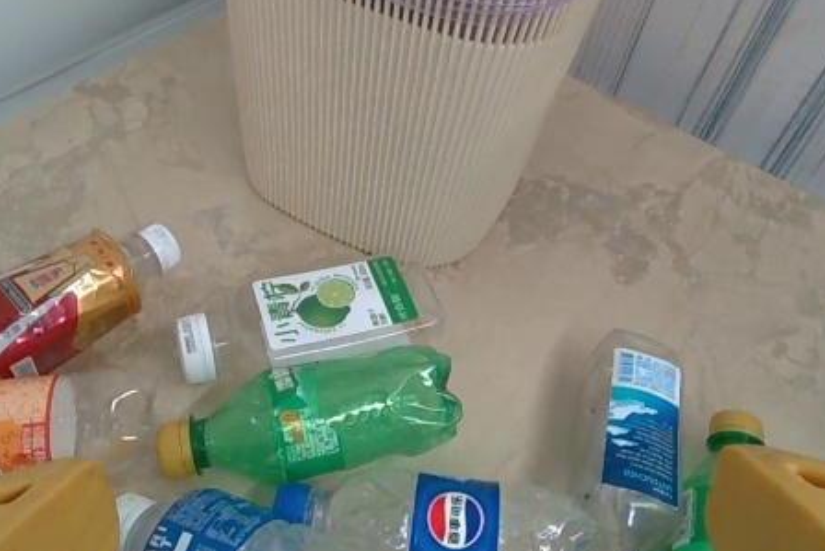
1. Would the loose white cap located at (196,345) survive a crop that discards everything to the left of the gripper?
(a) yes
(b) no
b
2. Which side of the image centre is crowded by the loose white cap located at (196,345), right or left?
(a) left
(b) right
a
